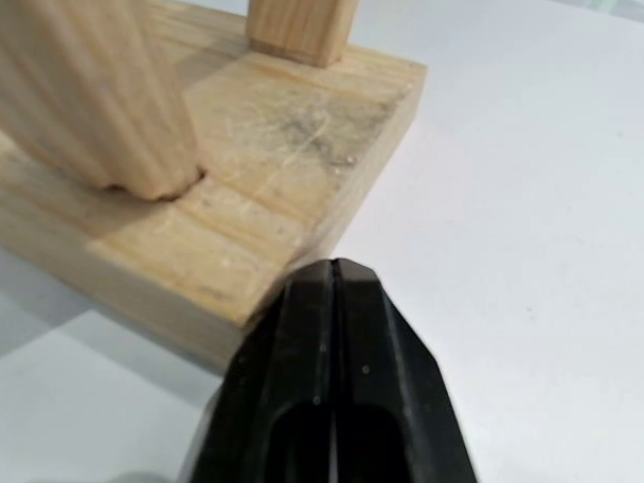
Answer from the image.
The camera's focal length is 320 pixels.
Operator: Which is farther out, the spot at (279, 155) or the spot at (146, 472)?
Robot: The spot at (279, 155).
Operator: Which is farther out, the spot at (186, 282) or the spot at (178, 28)?
Robot: The spot at (178, 28).
Operator: Which is farther out, the spot at (220, 297) or the spot at (622, 324)?
Robot: The spot at (622, 324).
Operator: What's the z-distance of the seat board near (246, 191) from the camera? Round it.
Robot: 9 cm.
Operator: For this image, determine the depth of the spot at (476, 351). Round it.
Robot: 9 cm.
